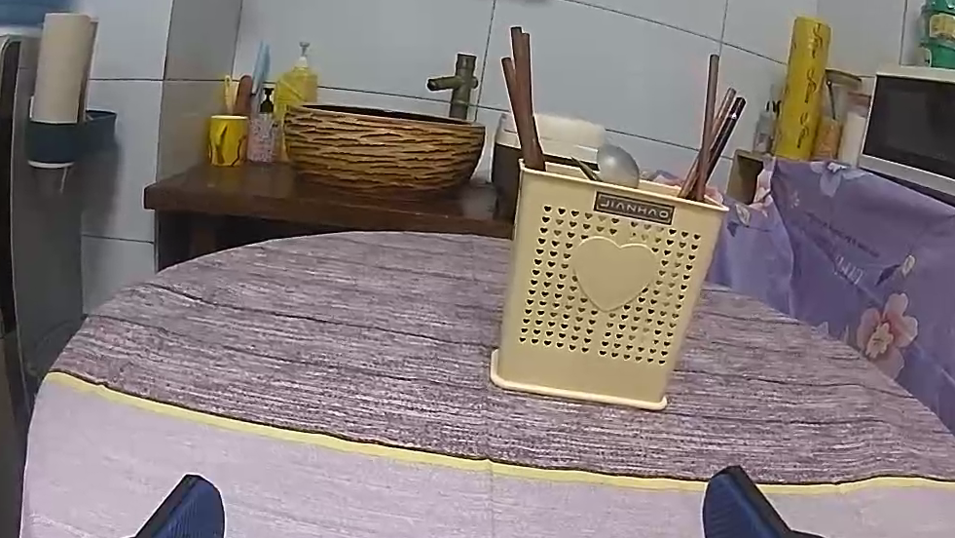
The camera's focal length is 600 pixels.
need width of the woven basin About 0.129 m
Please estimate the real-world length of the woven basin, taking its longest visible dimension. About 0.345 m
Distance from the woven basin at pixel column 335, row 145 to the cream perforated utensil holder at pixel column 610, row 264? About 0.693 m
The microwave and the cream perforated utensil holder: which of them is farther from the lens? The microwave
